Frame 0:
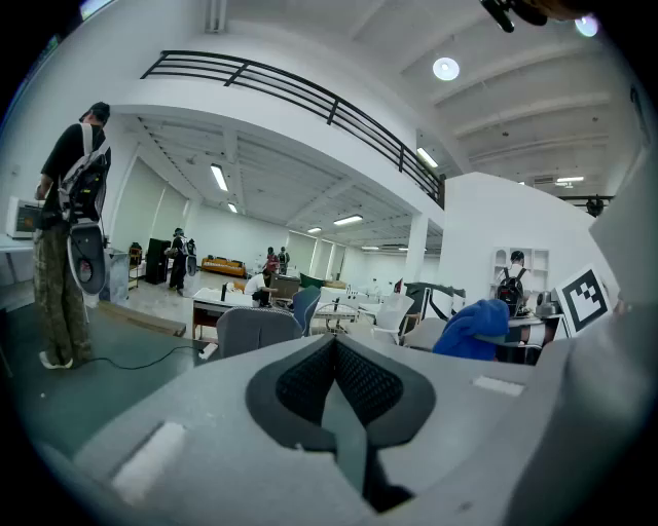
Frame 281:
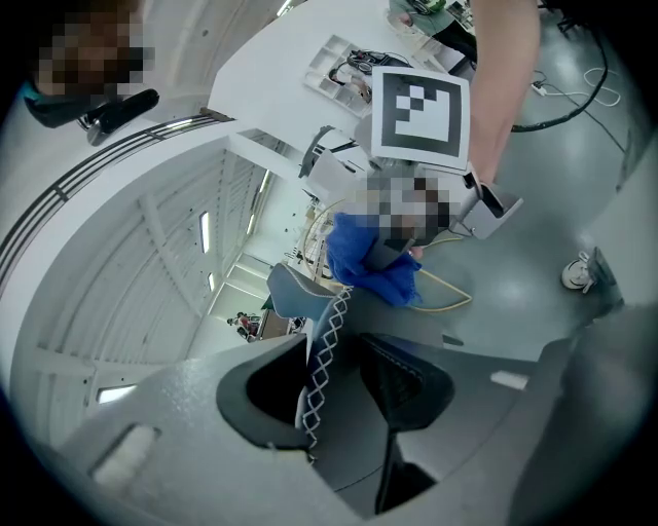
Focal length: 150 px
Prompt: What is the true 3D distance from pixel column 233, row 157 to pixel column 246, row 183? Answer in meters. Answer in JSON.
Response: {"result_m": 1.77}

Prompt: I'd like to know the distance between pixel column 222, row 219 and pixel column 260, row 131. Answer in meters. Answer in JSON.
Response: {"result_m": 2.36}

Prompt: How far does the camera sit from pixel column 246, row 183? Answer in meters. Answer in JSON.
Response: {"result_m": 4.03}

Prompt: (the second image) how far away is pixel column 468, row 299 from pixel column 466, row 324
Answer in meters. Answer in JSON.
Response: {"result_m": 0.12}

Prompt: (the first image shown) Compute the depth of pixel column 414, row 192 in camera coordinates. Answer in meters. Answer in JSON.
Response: {"result_m": 2.43}

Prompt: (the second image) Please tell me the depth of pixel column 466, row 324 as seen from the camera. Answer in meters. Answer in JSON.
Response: {"result_m": 0.55}

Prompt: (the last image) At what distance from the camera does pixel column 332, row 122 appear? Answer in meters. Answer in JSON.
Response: {"result_m": 2.17}

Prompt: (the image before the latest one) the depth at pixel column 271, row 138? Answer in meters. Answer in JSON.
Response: {"result_m": 1.47}

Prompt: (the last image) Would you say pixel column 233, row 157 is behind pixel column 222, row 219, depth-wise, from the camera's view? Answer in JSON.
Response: {"result": false}

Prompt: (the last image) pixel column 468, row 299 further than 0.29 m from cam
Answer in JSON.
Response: {"result": true}

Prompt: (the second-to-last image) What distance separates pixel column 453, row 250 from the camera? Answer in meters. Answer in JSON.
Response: {"result_m": 2.76}

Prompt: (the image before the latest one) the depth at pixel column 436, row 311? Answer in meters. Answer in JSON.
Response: {"result_m": 1.77}

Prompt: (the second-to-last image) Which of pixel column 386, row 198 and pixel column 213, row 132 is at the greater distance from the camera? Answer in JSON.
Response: {"result": "pixel column 386, row 198"}

